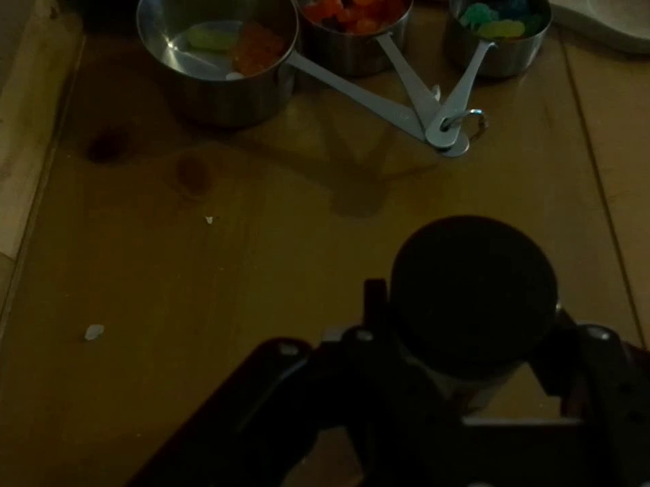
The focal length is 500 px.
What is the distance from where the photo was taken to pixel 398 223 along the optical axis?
265 millimetres

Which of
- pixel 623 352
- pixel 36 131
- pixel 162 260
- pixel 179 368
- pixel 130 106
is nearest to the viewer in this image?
pixel 623 352

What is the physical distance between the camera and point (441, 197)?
269mm

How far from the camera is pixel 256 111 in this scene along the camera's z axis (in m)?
0.291

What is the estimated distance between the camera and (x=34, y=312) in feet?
0.837

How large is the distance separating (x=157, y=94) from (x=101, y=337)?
152 millimetres

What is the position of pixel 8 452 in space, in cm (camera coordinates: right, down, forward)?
(-13.7, 9.1, 22.7)

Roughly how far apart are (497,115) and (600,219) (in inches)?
3.35

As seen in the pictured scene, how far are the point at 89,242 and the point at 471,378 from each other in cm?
21.9

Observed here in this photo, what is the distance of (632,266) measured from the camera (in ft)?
0.793

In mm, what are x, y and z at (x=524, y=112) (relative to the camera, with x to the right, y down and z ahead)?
(119, -78, 289)

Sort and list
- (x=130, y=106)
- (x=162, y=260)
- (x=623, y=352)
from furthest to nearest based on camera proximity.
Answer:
1. (x=130, y=106)
2. (x=162, y=260)
3. (x=623, y=352)

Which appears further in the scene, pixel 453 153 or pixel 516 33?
pixel 516 33

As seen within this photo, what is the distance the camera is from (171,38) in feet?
1.003

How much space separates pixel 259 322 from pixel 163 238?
0.071 metres

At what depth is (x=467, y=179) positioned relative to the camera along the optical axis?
0.894ft

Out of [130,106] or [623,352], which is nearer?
[623,352]

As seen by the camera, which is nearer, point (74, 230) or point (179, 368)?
point (179, 368)

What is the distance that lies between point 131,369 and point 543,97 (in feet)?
0.895

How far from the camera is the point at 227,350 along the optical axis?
24.1 cm

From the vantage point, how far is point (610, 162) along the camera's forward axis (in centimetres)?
26.9

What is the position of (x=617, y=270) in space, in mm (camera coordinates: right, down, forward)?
(148, 14, 242)

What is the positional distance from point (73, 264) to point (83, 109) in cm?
10.4
